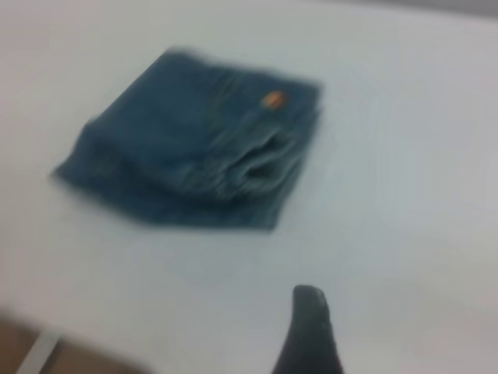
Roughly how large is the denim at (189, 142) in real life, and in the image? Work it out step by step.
Real size ≈ 25.5 cm
Edge pixels: (94, 118), (298, 170)
Size in pixels = √((298 − 94)² + (170 − 118)²) = 211 px
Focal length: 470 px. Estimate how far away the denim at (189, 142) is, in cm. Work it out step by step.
Distance from the camera = focal length × real size / size in pixels = 470 × 25.5 / 211 = 56.8 cm
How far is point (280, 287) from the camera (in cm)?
46.8
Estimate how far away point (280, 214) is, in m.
0.52
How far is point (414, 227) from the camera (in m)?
0.50
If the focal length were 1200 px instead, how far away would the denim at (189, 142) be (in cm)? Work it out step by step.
Distance from the camera = focal length × real size / size in pixels = 1200 × 25.5 / 211 = 145.0 cm
